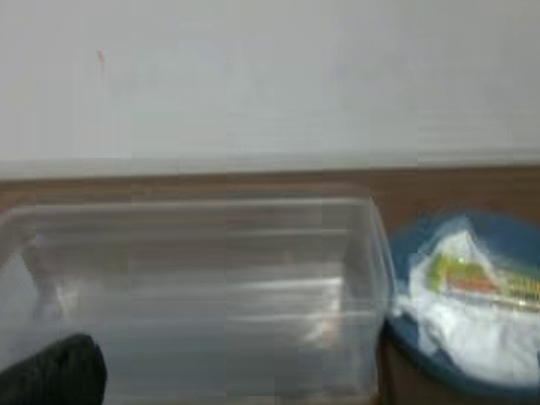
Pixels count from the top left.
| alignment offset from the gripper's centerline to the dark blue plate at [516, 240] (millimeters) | right by 193; down by 190 |
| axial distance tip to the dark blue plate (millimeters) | 346 |
